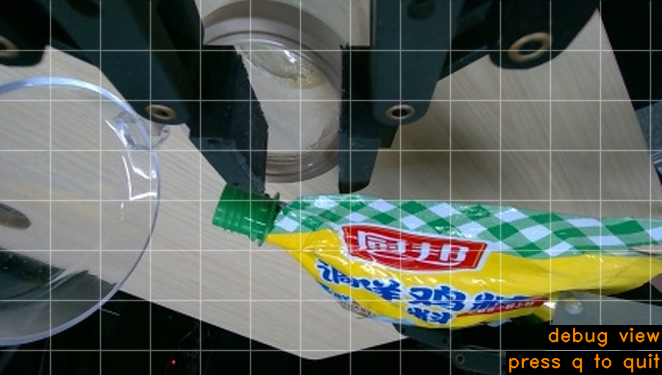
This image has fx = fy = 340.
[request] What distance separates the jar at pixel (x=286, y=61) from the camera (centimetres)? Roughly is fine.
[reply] 22
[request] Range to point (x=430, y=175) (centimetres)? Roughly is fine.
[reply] 29
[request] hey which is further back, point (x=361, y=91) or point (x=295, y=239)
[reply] point (x=295, y=239)
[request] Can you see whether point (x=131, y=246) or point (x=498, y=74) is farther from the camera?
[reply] point (x=498, y=74)
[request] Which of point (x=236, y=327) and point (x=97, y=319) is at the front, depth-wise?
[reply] point (x=236, y=327)
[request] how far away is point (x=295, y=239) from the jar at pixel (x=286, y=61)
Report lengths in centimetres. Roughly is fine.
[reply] 14
